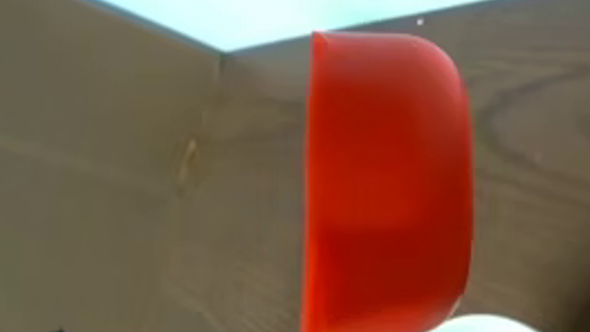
Operator: I need to know if point (48, 70) is closer than 2000 mm to the camera. Reply YES or NO.
Robot: YES
Operator: I need to know if point (39, 63) is closer than 2000 mm to the camera. Reply YES or NO.
Robot: YES
Operator: I need to know if point (557, 281) is closer than 900 mm to the camera. Reply YES or NO.
Robot: YES
Operator: I need to know if point (328, 1) is closer than 1000 mm to the camera. Reply YES or NO.
Robot: YES
Operator: I need to know if point (333, 21) is closer than 450 mm to the camera. Reply YES or NO.
Robot: NO
Operator: I need to know if point (380, 324) is closer than 40 mm to the camera. Reply YES or NO.
Robot: NO
Operator: Give me the depth of point (52, 187). Use mm. Number only.
Robot: 996
